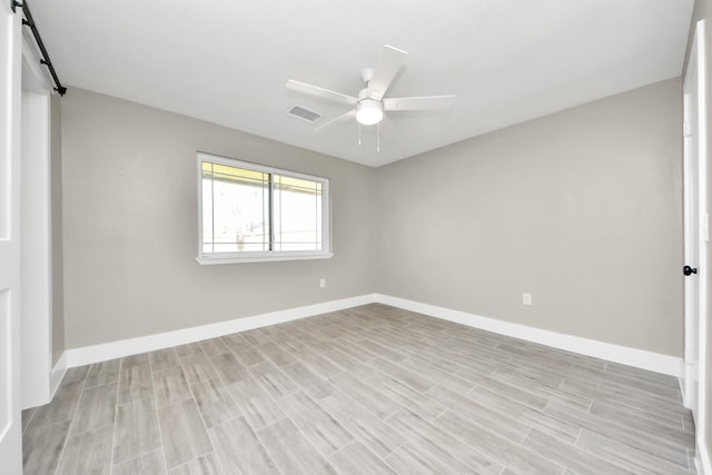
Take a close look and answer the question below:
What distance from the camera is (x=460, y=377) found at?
212cm

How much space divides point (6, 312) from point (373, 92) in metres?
2.20

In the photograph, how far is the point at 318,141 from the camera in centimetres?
352

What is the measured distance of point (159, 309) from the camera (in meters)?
2.65

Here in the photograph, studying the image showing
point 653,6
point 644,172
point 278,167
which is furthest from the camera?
point 278,167

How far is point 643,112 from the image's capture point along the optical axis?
2.27 m

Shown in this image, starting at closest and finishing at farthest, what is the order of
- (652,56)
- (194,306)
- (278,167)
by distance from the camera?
(652,56)
(194,306)
(278,167)

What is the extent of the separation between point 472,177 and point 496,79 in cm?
136

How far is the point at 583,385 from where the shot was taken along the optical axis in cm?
200

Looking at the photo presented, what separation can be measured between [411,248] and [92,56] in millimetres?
3851

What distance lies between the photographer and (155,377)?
6.93ft

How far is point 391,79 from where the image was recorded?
5.73ft

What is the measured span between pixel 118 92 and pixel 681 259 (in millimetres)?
4965

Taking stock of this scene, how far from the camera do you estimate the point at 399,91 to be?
233cm

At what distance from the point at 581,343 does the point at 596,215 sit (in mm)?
1230

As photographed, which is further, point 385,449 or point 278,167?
point 278,167

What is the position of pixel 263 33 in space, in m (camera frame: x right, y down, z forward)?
(-0.60, -1.31, 1.71)

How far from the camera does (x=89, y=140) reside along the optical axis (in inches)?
92.4

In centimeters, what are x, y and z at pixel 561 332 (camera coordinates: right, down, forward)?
(207, 95, 267)

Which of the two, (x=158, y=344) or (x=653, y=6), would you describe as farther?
(x=158, y=344)

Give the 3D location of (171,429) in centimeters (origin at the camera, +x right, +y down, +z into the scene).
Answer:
(-107, 112, 154)

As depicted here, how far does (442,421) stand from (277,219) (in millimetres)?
2894

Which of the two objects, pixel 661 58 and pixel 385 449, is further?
pixel 661 58
